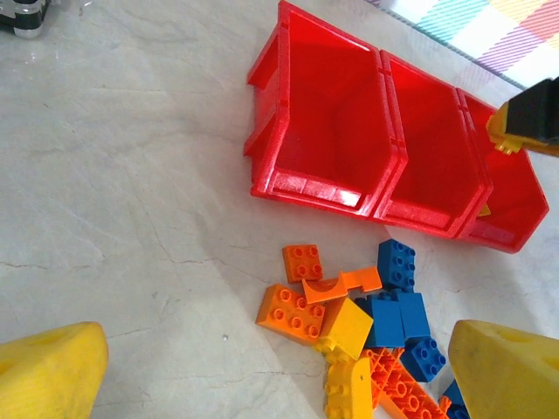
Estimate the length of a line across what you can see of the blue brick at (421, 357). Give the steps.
True span: about 3.5 cm
Endpoints: (413, 344), (434, 376)
Span in pixels = sqrt((434 - 413)^2 + (376 - 344)^2) = 38 px
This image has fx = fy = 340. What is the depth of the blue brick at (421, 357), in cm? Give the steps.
Distance from the camera = focal length * true span / span in pixels = 340 * 3.5 / 38 = 31.3 cm
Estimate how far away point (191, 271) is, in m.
0.263
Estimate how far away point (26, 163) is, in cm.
23.7
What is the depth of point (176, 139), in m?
0.300
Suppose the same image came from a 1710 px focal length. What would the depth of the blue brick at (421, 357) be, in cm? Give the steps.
Distance from the camera = focal length * true span / span in pixels = 1710 * 3.5 / 38 = 157.5 cm
